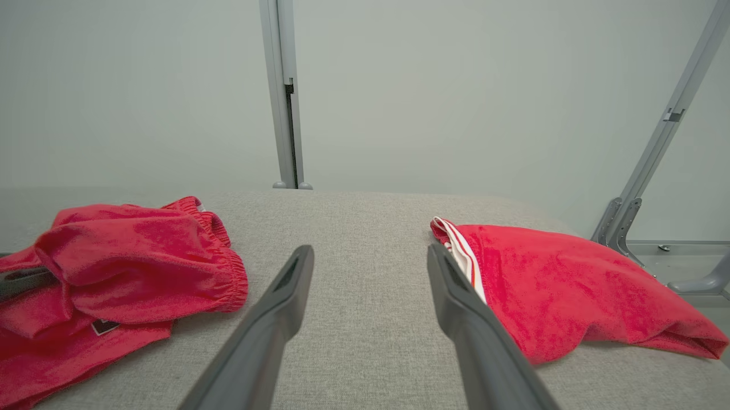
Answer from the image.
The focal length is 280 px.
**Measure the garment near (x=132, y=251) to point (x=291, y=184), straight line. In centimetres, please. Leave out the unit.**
65.1

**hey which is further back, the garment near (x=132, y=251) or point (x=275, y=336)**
garment near (x=132, y=251)

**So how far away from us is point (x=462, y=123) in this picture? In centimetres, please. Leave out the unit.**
74.2

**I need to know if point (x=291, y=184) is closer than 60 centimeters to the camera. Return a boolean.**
false

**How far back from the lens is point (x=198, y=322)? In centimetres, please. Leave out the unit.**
21.6

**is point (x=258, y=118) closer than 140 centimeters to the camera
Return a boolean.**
true

